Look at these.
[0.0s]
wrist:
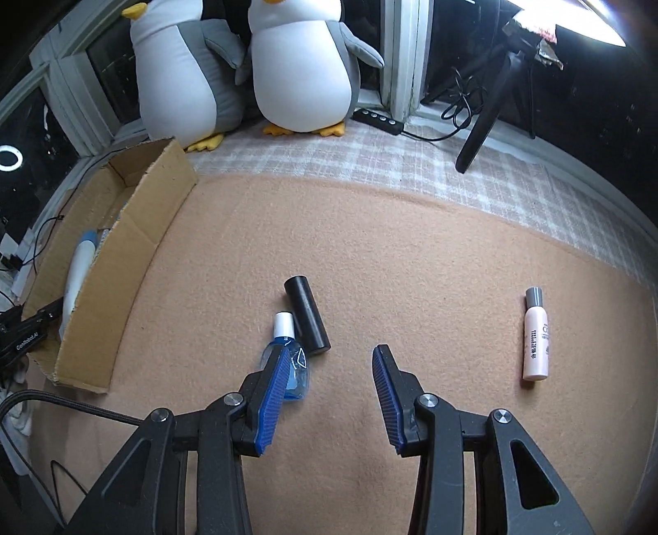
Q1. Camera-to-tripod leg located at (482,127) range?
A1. 19.2 cm

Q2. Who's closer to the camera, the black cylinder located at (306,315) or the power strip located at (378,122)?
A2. the black cylinder

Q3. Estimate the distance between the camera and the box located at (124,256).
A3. 16.1 cm

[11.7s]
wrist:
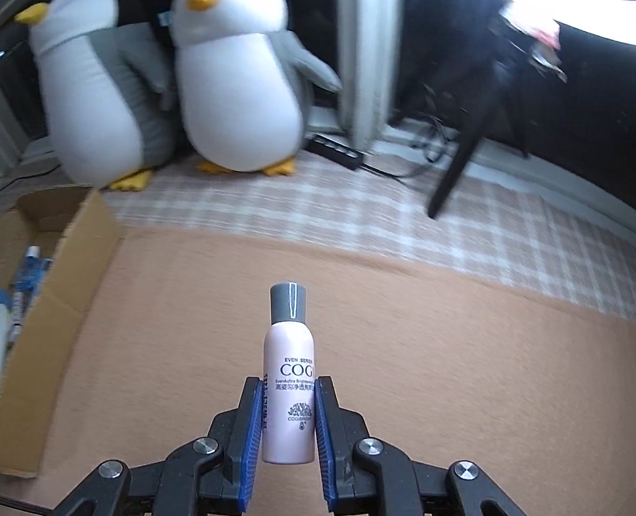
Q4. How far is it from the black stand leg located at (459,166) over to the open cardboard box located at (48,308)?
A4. 35.3 cm

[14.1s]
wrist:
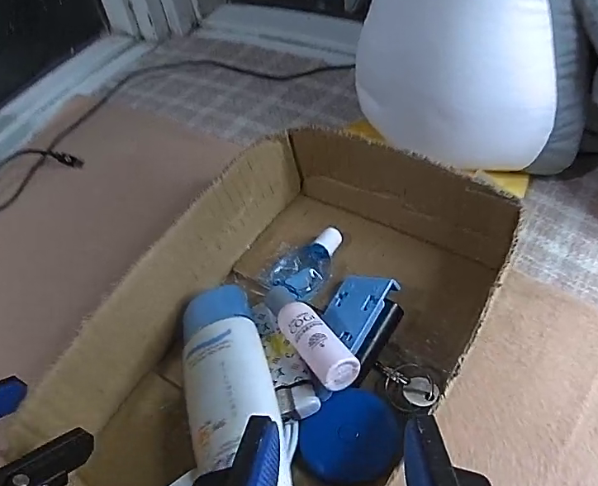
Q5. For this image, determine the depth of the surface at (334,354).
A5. 23.6 cm

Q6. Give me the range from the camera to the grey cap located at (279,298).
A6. 28.4 cm

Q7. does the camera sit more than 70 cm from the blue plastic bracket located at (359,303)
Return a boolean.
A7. false

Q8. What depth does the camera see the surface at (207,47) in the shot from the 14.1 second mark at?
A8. 58.0 cm

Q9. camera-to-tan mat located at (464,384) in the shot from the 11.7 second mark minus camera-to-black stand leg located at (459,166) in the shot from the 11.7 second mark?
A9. -5.9 cm

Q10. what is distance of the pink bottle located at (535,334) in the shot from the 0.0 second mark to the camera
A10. 13.8 cm

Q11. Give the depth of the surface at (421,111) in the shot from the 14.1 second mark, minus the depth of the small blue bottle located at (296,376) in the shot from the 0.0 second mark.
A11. 18.5 cm

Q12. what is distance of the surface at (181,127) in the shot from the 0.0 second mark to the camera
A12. 24.4 cm

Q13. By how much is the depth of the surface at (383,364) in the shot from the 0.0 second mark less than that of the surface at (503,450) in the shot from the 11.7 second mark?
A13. 5.9 cm

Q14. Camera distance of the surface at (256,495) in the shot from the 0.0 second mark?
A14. 12.1 cm

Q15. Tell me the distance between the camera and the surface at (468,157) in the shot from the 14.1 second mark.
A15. 33.7 cm

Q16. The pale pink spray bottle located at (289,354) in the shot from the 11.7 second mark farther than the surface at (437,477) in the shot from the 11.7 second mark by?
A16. 4.7 cm

